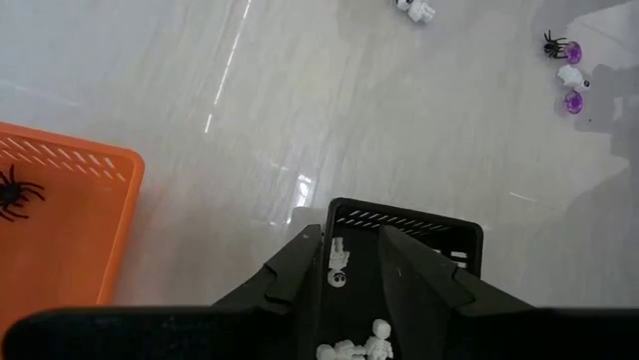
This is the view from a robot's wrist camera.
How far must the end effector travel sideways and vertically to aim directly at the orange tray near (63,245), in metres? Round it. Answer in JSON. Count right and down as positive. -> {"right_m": -0.17, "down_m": 0.05}
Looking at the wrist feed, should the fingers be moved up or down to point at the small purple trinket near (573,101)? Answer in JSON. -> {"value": "up"}
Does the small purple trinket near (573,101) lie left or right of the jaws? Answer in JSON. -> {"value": "right"}
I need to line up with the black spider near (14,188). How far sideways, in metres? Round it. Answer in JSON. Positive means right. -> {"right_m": -0.19}
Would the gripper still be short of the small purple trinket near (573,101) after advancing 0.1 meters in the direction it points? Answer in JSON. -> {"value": true}
